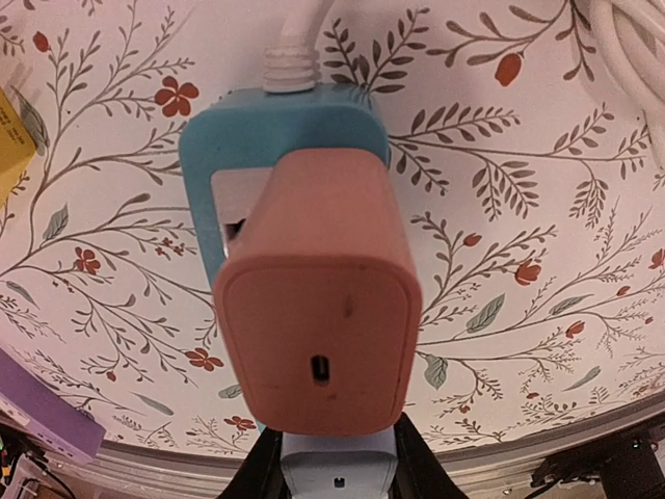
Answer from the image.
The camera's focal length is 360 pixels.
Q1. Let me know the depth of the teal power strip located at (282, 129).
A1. 7.2 centimetres

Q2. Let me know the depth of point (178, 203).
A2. 11.6 centimetres

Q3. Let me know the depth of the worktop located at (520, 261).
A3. 12.7 centimetres

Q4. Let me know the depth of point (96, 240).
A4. 12.6 centimetres

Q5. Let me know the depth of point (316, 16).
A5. 8.4 centimetres

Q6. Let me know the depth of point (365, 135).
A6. 7.2 centimetres

